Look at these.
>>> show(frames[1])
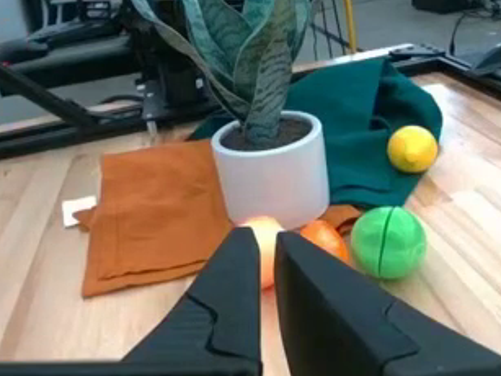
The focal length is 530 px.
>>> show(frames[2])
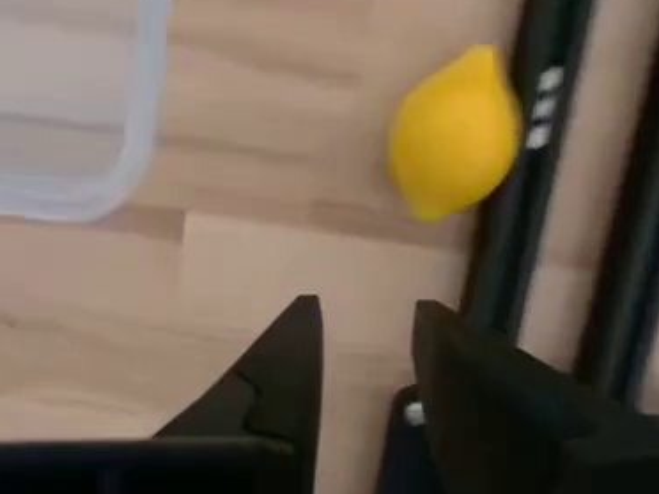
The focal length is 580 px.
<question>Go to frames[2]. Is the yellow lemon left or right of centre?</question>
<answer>right</answer>
